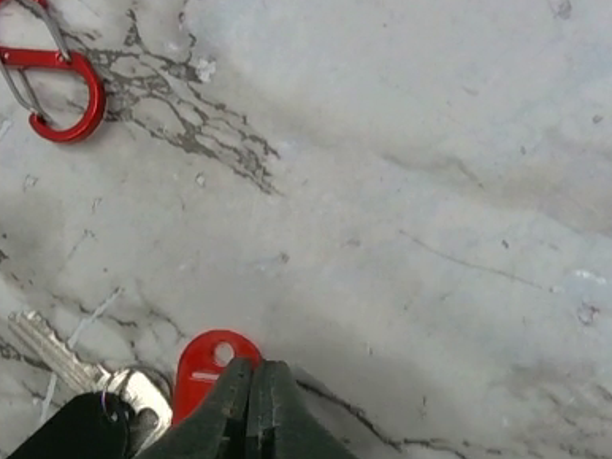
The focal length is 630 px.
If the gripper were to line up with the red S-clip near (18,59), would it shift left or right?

It's left for the red S-clip near (18,59).

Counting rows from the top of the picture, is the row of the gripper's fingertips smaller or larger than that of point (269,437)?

The row number is smaller for the gripper's fingertips.

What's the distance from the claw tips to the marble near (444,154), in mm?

Approximately 69 mm.

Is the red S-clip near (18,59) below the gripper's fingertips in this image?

No.

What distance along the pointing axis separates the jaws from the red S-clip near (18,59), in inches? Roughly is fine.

3 in or so.

